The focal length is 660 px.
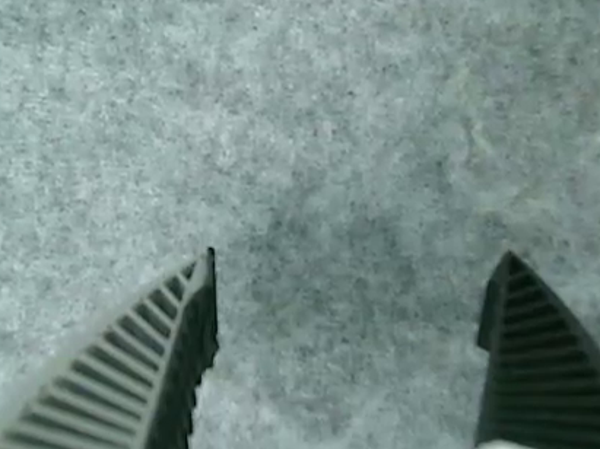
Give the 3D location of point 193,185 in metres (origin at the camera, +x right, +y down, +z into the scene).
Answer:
(-0.024, -0.009, 0.147)

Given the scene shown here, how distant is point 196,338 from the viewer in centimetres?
11.3

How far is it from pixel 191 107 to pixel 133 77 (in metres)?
0.015

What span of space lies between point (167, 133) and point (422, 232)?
0.061 meters

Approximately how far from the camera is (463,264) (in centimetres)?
14.9

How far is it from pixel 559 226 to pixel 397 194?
0.037m

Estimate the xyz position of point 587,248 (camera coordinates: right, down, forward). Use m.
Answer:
(0.064, 0.005, 0.149)

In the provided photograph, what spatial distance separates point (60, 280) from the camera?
148mm

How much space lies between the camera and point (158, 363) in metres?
0.099

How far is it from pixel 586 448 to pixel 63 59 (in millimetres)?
125

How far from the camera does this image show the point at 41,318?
148 mm

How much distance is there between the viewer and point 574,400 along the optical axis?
8.9 cm

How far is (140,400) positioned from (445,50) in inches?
3.92

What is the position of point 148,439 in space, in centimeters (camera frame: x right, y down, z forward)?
(-1.9, 2.7, 8.6)

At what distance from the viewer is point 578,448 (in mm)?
81

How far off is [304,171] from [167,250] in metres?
0.035

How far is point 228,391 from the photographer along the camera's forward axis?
0.149 metres

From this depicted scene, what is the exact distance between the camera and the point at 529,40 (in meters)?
0.147

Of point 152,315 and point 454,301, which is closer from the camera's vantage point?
point 152,315

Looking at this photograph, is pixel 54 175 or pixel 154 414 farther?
pixel 54 175
